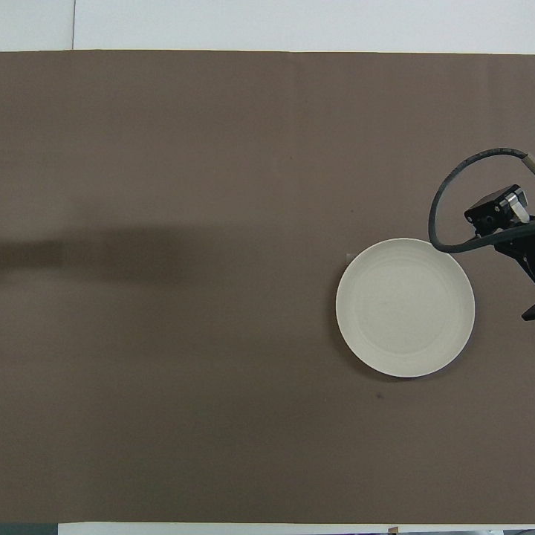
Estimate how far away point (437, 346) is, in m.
0.837
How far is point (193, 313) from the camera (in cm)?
84.7
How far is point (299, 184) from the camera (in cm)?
87.8
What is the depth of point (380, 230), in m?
0.870
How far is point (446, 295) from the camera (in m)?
0.847
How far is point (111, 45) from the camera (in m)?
0.898
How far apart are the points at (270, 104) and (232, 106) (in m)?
0.066
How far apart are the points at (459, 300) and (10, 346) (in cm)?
74.6
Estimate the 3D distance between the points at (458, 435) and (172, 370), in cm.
47.9
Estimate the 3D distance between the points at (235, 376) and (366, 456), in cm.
24.7
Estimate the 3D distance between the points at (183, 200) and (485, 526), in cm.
72.7
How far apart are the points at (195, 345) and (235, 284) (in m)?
0.120
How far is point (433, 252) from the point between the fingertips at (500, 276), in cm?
32.1
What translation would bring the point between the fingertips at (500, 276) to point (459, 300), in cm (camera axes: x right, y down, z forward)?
6.7, 4.5, 31.9
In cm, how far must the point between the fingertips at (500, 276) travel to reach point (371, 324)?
33.8
